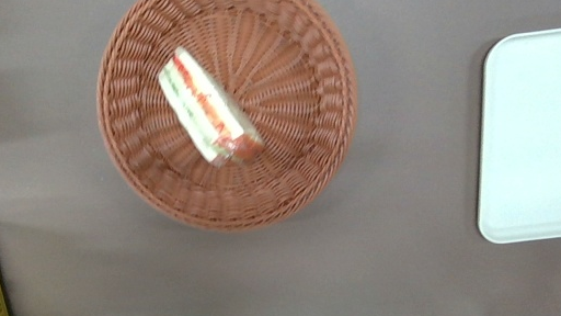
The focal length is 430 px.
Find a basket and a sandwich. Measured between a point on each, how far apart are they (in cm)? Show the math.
Basket: pixel (315, 162), depth ≈ 51.0 cm
Sandwich: pixel (208, 109), depth ≈ 43.1 cm
Gap across the image ≈ 13.0 cm
Depth gap = 51.0 − 43.1 = 7.9 cm
Distance = √(gap across the image² + depth gap²) = √(13.0² + 7.9²) = 15.2 cm
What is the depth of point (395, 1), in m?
0.49
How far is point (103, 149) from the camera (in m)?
0.55
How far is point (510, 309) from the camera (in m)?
0.61
